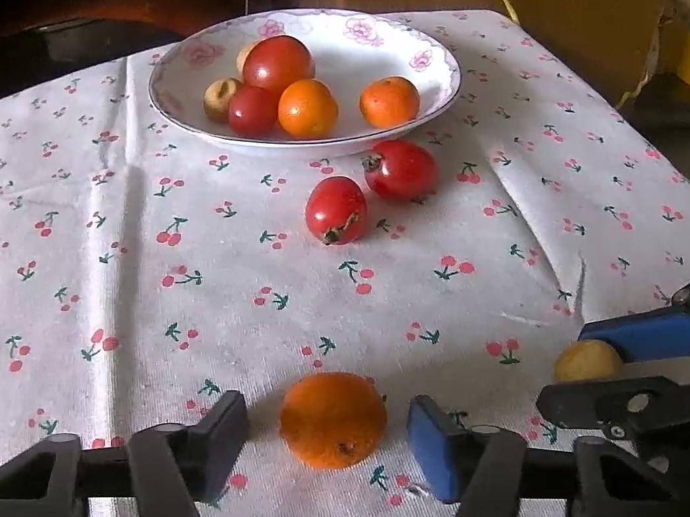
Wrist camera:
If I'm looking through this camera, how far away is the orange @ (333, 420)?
0.133 m.

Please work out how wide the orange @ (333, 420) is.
0.031 m.

